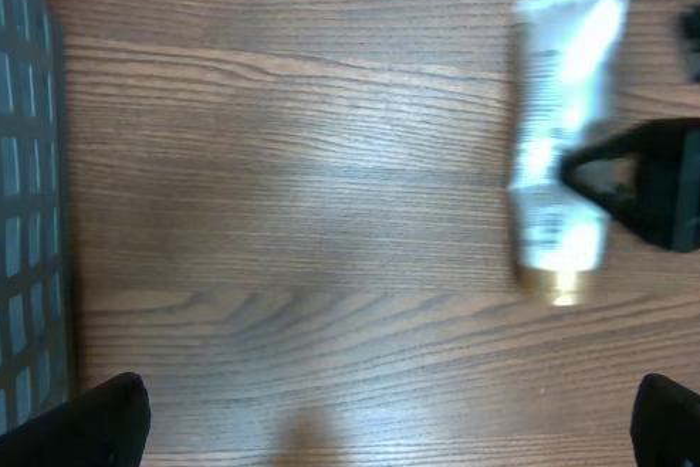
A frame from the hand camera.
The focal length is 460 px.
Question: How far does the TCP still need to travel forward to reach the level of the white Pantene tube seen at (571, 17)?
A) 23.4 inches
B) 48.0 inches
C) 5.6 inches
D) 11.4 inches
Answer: D)

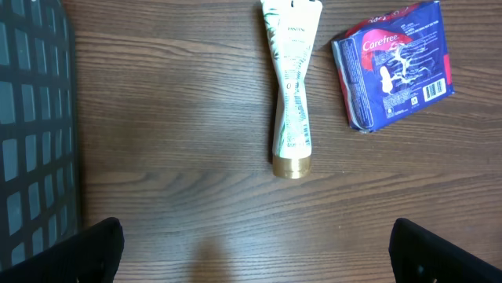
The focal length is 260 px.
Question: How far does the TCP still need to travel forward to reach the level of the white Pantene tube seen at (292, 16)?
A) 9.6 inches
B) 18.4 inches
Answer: A)

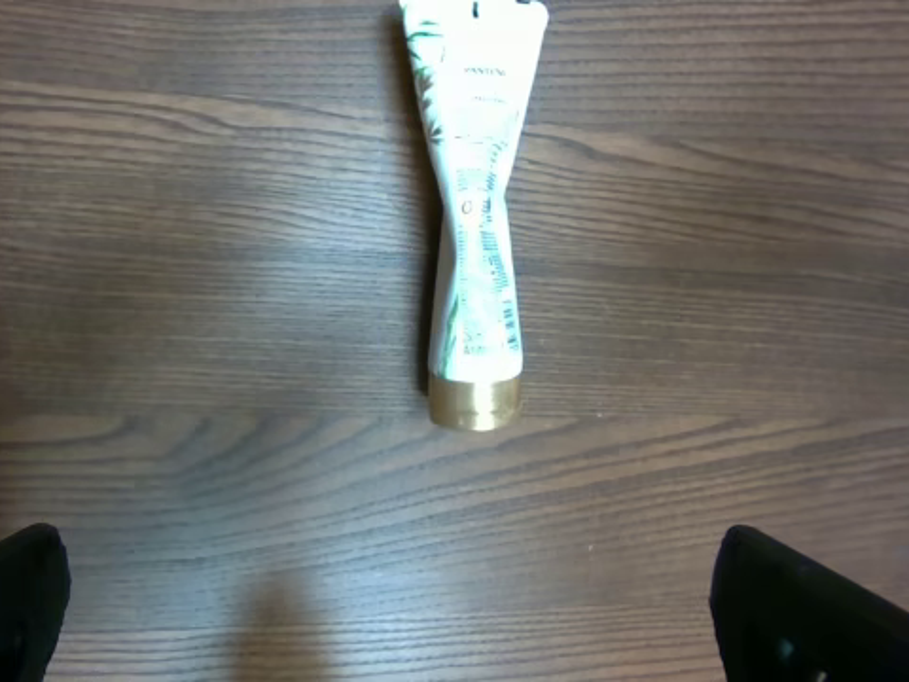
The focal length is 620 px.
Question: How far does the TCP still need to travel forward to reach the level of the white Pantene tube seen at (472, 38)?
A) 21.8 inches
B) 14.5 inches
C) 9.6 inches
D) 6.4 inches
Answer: C)

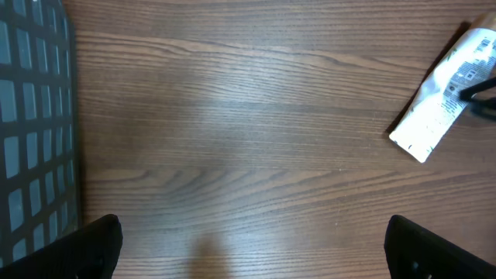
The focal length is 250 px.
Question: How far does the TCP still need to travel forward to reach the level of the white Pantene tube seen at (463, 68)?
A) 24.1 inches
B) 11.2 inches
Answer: B)

